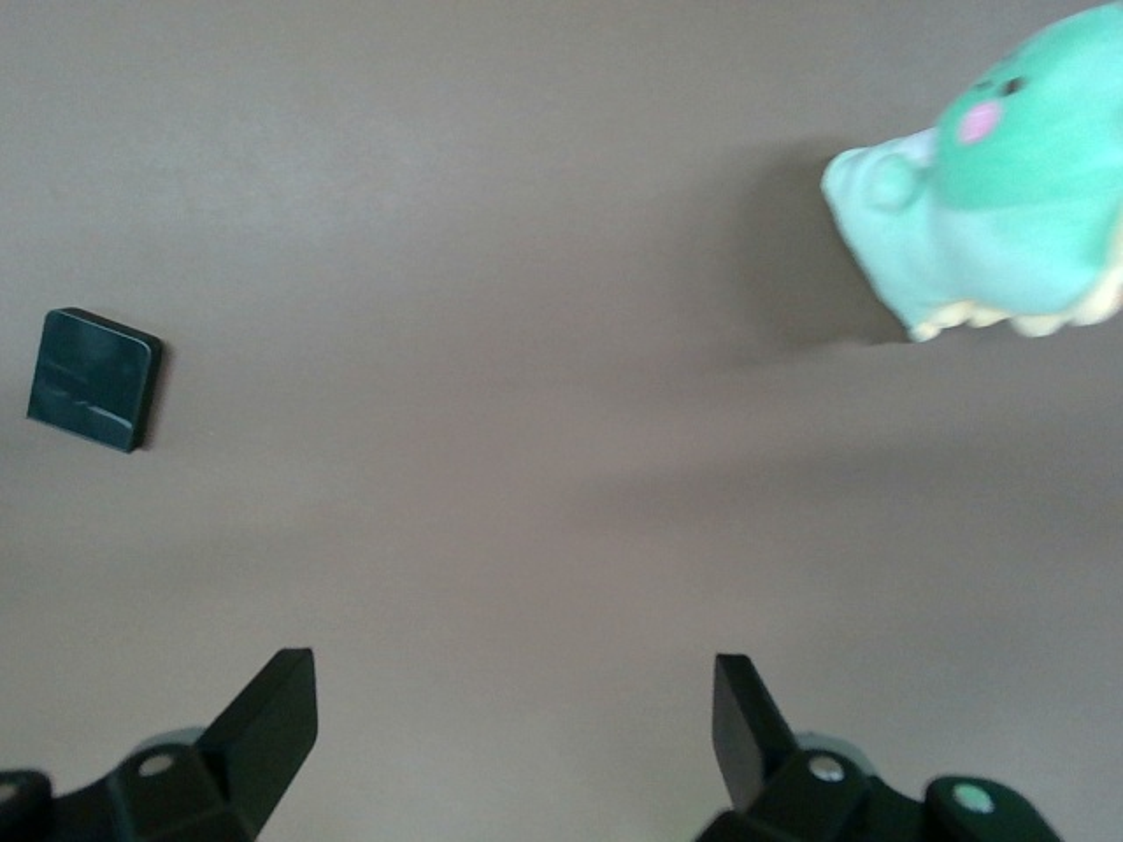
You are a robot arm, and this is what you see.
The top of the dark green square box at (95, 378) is 1.7 centimetres above the table.
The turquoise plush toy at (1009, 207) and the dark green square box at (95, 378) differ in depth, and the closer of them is the turquoise plush toy.
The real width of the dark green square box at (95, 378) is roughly 7.8 centimetres.
